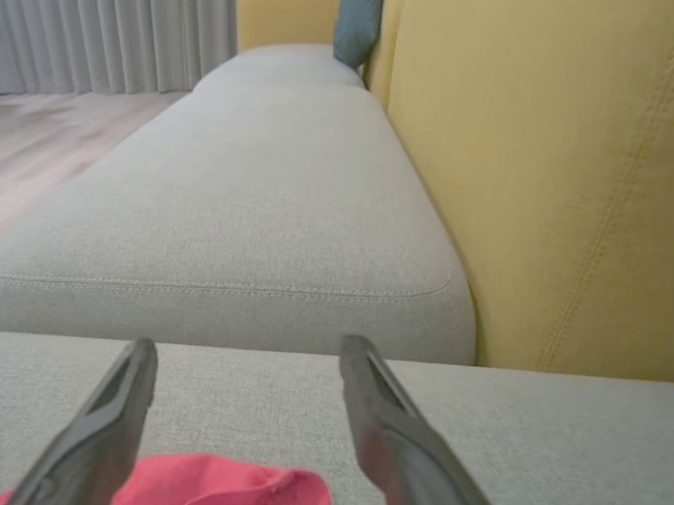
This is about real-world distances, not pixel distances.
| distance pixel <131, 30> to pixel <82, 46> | 0.40 meters. |
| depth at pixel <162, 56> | 3.34 meters. |
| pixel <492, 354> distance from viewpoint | 0.48 meters. |
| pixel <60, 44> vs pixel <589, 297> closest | Pixel <589, 297>. |
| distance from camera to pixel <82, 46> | 3.26 meters. |
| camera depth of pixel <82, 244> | 0.46 meters. |
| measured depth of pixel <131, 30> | 3.24 meters. |
